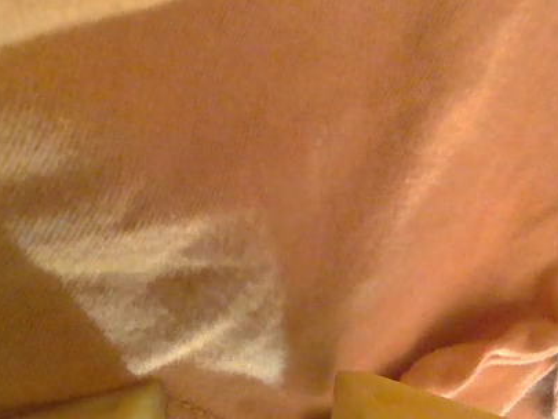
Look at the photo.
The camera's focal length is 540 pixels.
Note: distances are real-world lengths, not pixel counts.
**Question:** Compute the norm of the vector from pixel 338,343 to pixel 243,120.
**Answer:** Looks like 4.2cm.

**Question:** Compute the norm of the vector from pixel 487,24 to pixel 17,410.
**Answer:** Looks like 9.2cm.

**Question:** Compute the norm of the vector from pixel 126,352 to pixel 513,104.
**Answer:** Looks like 7.9cm.

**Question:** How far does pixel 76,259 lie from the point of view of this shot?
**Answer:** Around 6.6cm.

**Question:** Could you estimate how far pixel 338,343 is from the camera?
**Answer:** Close to 9.1cm.

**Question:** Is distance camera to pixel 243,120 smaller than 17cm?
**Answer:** Yes

